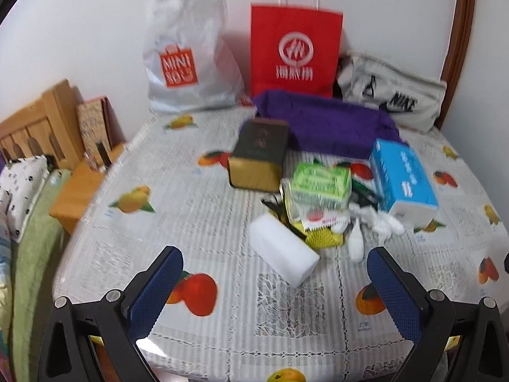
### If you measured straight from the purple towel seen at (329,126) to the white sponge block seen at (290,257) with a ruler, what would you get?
Estimated: 0.369 meters.

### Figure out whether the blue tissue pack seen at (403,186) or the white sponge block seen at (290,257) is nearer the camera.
Looks like the white sponge block.

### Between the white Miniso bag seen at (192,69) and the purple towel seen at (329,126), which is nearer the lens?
The white Miniso bag is in front.

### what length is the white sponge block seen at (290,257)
It's about 0.082 meters long.

